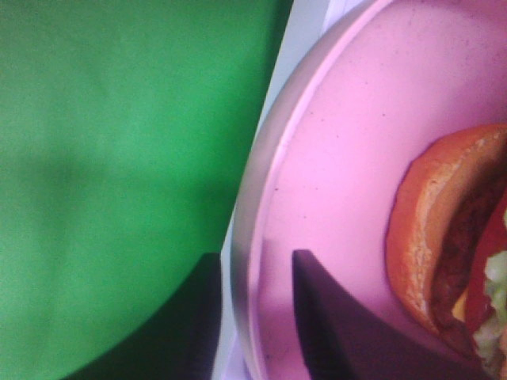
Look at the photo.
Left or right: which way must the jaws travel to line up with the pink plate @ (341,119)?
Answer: Right, no doubt.
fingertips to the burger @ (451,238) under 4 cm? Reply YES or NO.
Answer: NO.
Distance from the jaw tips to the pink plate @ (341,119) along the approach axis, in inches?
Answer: The pink plate @ (341,119) is 2.2 in ahead.
